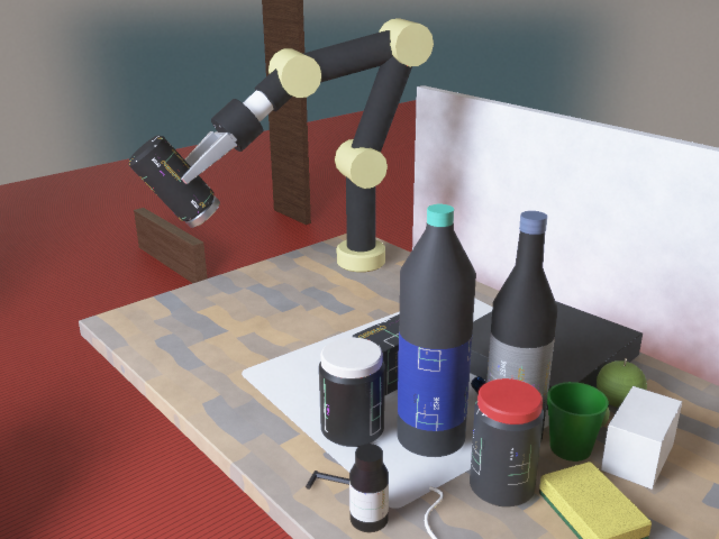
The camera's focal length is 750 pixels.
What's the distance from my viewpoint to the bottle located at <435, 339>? 859 millimetres
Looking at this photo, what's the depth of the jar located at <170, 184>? 1217 millimetres
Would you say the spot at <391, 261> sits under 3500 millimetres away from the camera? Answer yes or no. yes
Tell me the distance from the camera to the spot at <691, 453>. 934 millimetres
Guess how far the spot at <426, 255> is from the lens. 838 millimetres
